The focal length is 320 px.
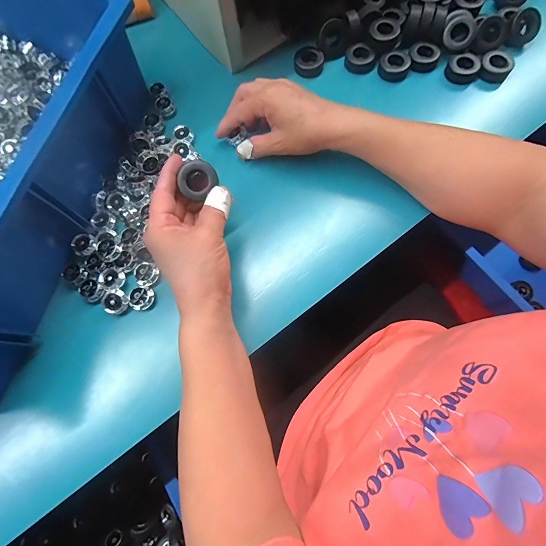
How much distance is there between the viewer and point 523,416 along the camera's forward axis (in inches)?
7.84

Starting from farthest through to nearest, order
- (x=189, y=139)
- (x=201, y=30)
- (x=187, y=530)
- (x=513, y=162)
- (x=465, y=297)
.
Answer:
1. (x=465, y=297)
2. (x=201, y=30)
3. (x=189, y=139)
4. (x=513, y=162)
5. (x=187, y=530)

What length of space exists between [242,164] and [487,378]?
1.040 ft

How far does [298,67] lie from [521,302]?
476 millimetres

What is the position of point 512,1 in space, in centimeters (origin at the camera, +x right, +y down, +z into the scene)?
(31.1, -35.3, 41.3)

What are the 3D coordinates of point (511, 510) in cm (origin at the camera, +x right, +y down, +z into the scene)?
(12.1, 12.1, 16.2)

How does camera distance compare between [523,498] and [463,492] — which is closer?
[523,498]

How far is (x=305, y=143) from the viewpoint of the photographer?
12.86 inches

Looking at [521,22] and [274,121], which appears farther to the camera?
[521,22]

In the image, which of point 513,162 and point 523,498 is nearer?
point 523,498

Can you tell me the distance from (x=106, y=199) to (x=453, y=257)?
550 millimetres

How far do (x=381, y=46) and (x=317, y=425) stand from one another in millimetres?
468

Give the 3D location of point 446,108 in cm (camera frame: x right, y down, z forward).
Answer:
(22.8, -21.6, 41.8)

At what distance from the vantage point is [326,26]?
15.79 inches

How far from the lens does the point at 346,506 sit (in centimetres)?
23.2

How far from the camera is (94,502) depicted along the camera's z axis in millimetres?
465

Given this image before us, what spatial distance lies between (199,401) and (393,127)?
299mm

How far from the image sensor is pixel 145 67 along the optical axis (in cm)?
48.0

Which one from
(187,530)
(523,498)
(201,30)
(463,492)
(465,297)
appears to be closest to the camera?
(523,498)

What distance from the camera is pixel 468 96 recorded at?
405 mm

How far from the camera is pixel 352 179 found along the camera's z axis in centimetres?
34.5

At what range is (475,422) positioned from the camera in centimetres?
21.6

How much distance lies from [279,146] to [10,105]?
0.329 meters
